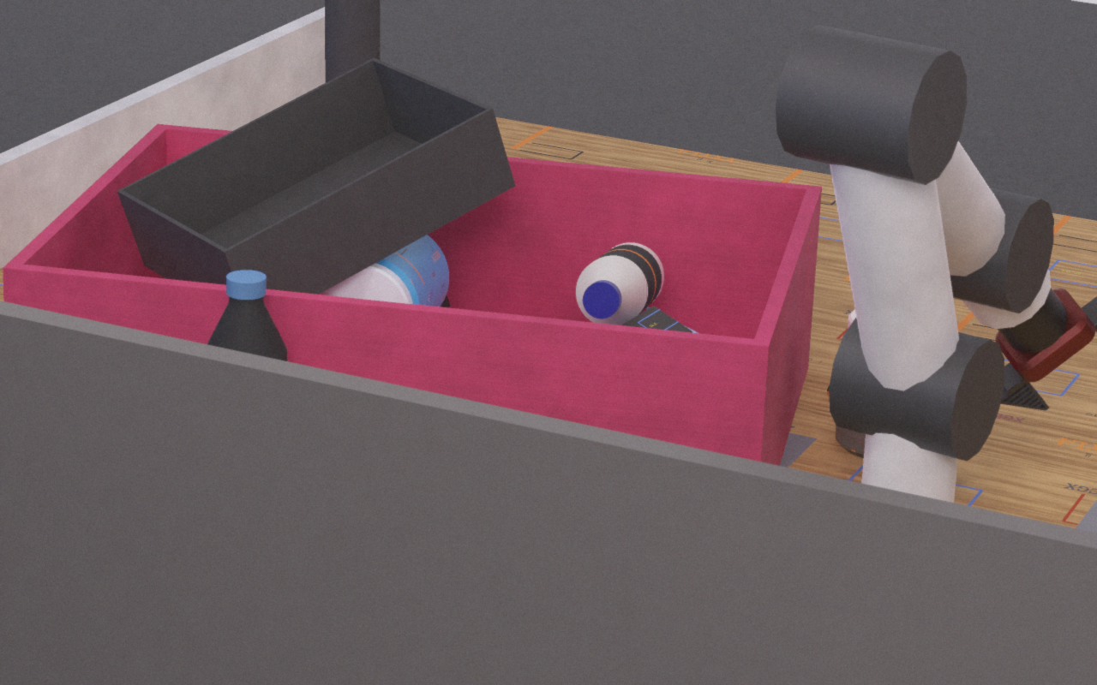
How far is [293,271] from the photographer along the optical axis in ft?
7.86

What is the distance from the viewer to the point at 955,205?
6.966ft

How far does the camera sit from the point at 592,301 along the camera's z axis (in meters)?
2.44

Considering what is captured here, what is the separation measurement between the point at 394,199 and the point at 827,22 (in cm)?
418.9

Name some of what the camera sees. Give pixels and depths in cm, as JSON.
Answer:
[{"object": "bin", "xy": [312, 167], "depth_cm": 259.9}]

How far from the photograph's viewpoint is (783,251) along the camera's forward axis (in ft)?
8.72

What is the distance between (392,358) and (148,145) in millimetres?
452

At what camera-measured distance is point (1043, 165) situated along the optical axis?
5.62m

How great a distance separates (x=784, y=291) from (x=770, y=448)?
0.12 m

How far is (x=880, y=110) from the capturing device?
1936 millimetres

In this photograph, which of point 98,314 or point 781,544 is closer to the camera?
point 781,544

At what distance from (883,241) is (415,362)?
1.498ft

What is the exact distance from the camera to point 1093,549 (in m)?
1.64

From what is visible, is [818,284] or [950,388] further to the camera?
[818,284]

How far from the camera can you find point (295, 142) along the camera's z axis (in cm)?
258.2

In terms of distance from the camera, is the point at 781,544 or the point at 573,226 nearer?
the point at 781,544

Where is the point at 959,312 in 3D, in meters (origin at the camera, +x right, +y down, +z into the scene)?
(0.385, -0.029, 2.855)

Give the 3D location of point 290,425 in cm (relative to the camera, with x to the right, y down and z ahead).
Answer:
(-15.6, 5.0, 183.3)
